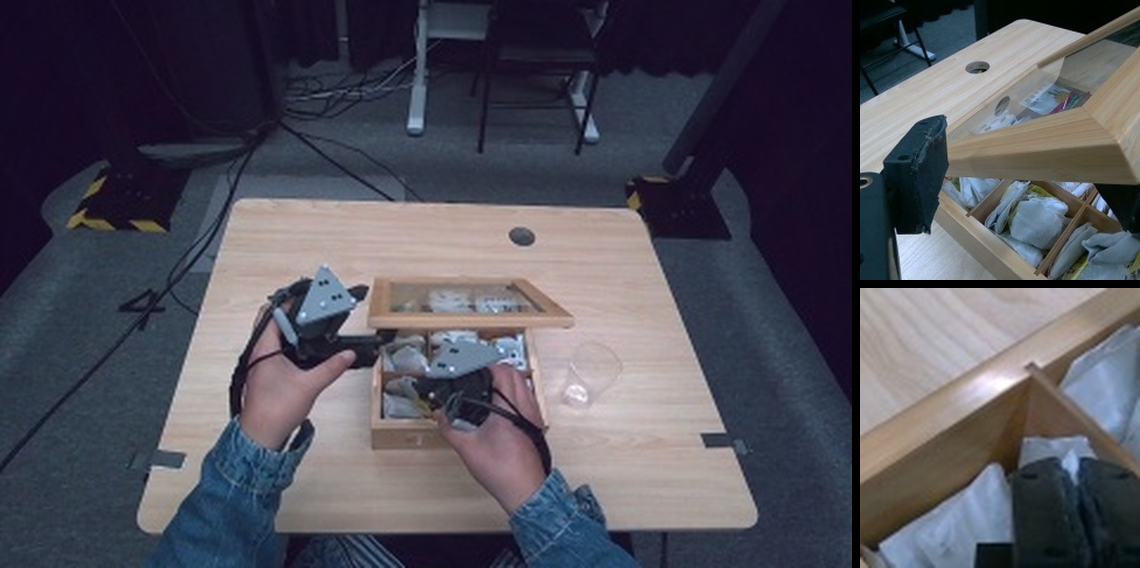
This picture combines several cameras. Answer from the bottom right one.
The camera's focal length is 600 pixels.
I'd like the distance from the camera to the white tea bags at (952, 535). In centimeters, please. Roughly 16.0 cm
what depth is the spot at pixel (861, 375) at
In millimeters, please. Roughly 258 mm
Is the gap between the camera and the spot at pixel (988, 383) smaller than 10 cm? Nope
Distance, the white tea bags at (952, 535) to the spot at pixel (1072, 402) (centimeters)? Roughly 4.9 cm
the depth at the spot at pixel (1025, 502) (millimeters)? Roughly 95 mm
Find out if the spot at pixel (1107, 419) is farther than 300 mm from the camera Nope
